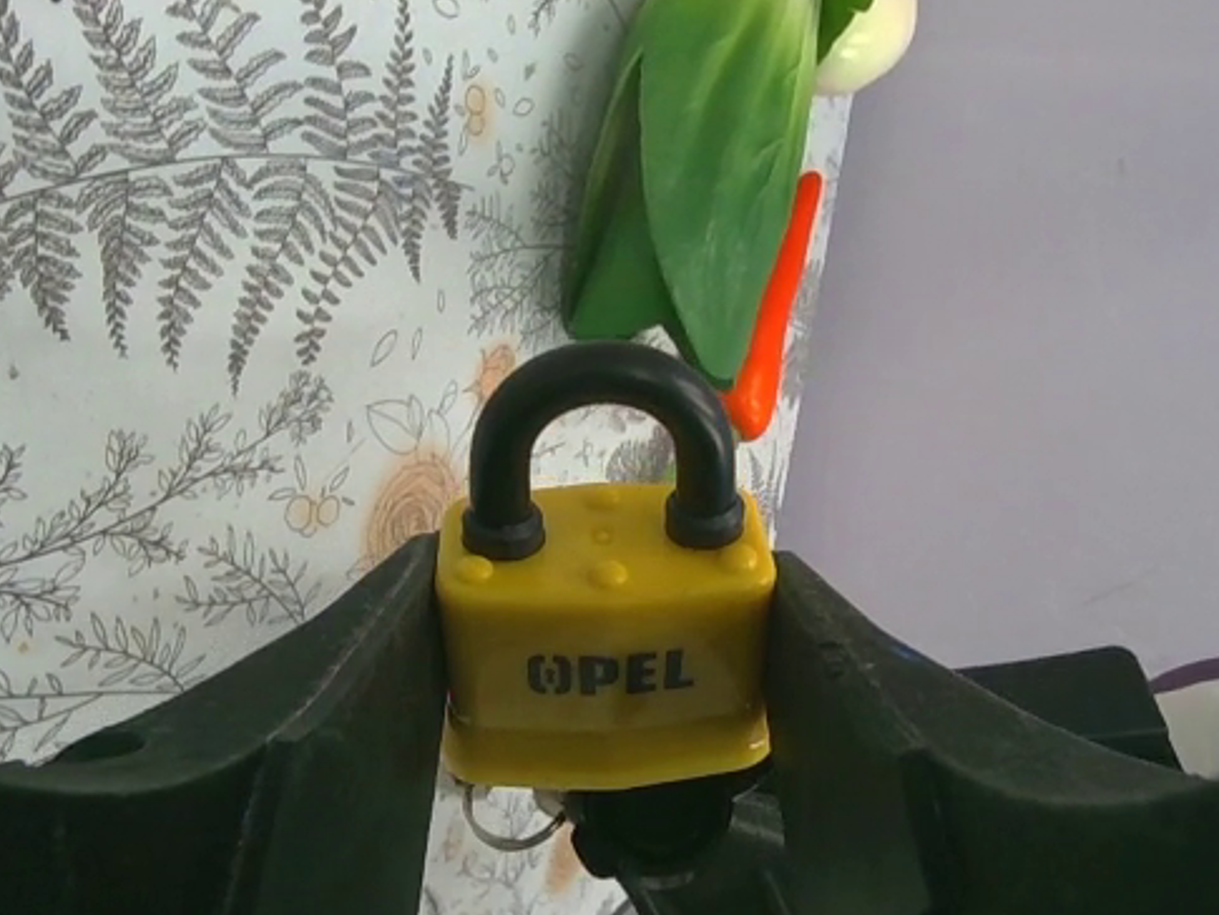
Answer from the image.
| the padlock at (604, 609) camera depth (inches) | 5 |
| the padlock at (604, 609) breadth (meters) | 0.04 |
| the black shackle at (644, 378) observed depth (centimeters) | 12 |
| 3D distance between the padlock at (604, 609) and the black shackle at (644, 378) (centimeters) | 3 |
